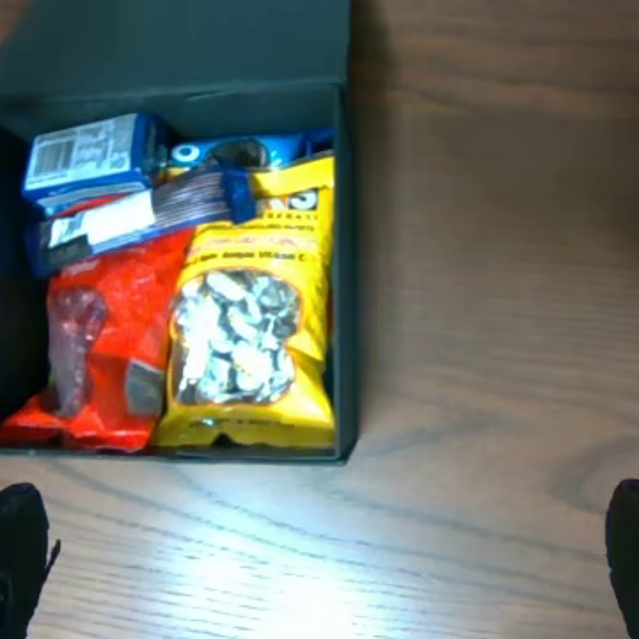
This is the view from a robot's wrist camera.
<question>Which side of the fingers is the lid at column 93, row 50 on, and how far over?</question>
<answer>Left: 121 mm</answer>
<question>Which side of the fingers is the yellow packet at column 245, row 396 on, and how far over?</question>
<answer>Left: 39 mm</answer>
<question>Which side of the fingers is the blue packet at column 100, row 158 on, and how far over?</question>
<answer>Left: 115 mm</answer>
<question>What advance is still needed to bring the fingertips level with the yellow packet at column 245, row 396?</question>
<answer>About 184 mm</answer>
<question>Teleop check — nudging the hand 600 mm forward, would it still be short of the lid at column 93, row 50? Return a boolean.</question>
<answer>False</answer>
<question>remaining gripper advance to the blue packet at column 100, row 158?</question>
<answer>About 233 mm</answer>
<question>What up/down adjustment of the end effector, in its own frame, centers it on the blue packet at column 100, row 158?</question>
<answer>Up: 22 mm</answer>
